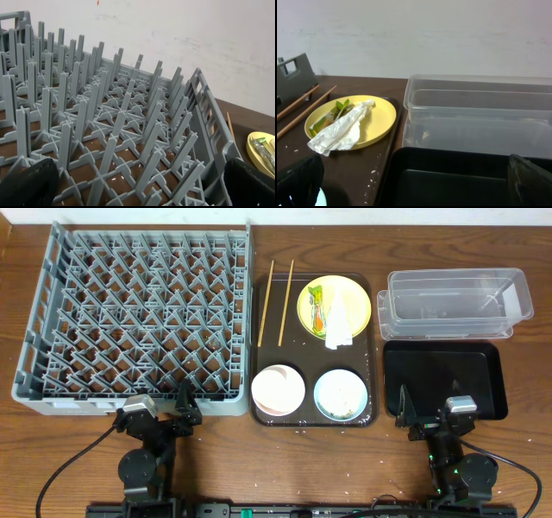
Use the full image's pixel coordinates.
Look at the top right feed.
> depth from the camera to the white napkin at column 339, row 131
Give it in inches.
13.0 in.
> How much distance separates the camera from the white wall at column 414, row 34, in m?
0.554 m.
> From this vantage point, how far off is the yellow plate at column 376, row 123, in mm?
393 mm.
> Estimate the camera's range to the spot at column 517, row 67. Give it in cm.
57.0 cm.
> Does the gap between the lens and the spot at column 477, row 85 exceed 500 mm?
Nope.
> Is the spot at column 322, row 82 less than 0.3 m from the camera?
Nope.
